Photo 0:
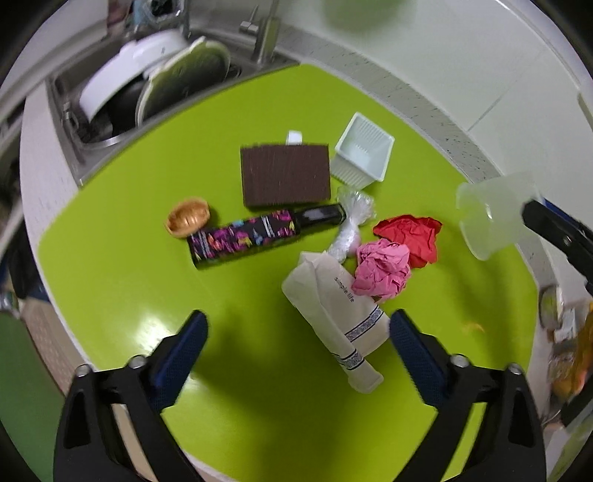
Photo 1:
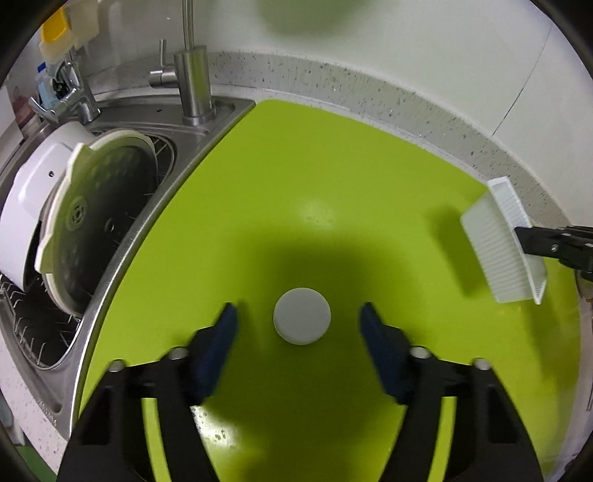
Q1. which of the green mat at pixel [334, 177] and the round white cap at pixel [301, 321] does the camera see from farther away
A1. the green mat

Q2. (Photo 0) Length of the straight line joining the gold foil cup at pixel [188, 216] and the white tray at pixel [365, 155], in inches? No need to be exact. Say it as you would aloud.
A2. eight inches

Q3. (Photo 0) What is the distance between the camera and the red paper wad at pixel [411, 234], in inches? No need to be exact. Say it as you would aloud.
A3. seven inches

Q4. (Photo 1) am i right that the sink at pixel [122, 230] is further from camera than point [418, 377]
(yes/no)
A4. yes

